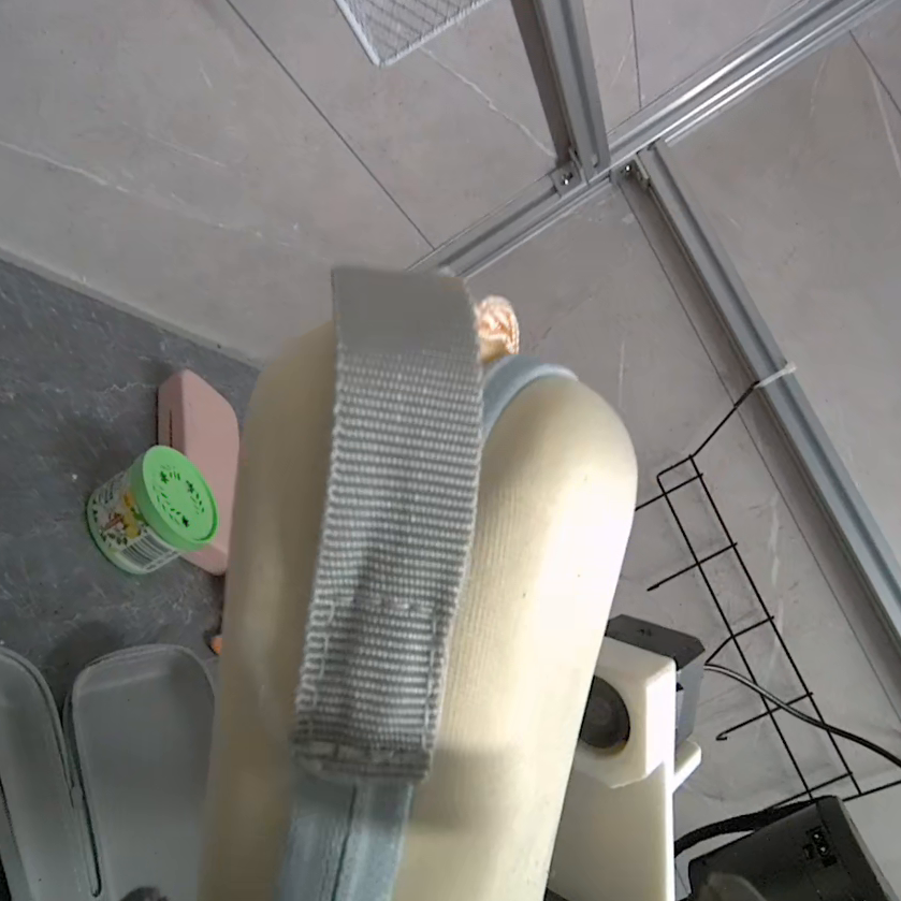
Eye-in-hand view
Please tell me the depth of the green-lidded jar near column 154, row 518 as seen from the camera. In cm, please.
roughly 45.0 centimetres
What gripper opening do I need for the green-lidded jar near column 154, row 518? In cm, please.
roughly 7.9 centimetres
Out of the pink case near column 197, row 420 and the grey strap near column 405, row 433, which is closer in?
the grey strap
